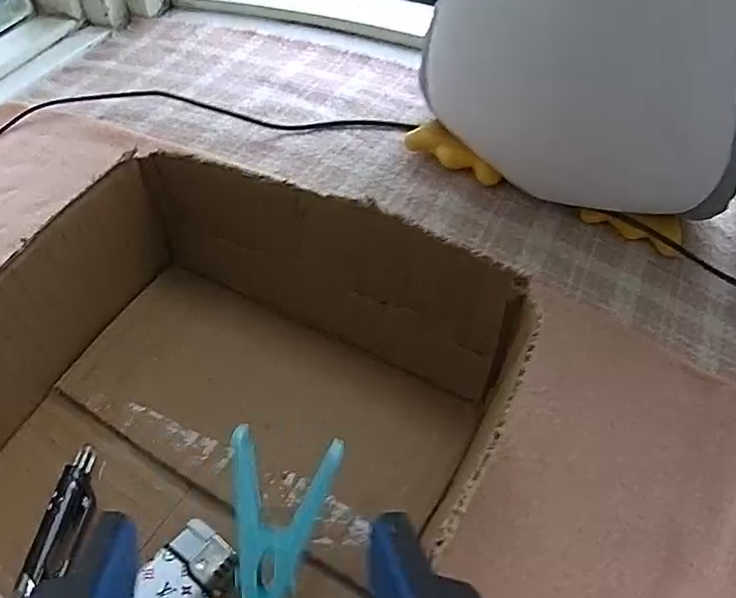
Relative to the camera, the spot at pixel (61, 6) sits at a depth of 43.7 cm.
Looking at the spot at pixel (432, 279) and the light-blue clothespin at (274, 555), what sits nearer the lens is the light-blue clothespin at (274, 555).
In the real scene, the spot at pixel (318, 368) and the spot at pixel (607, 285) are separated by 14.4 cm, point to point.
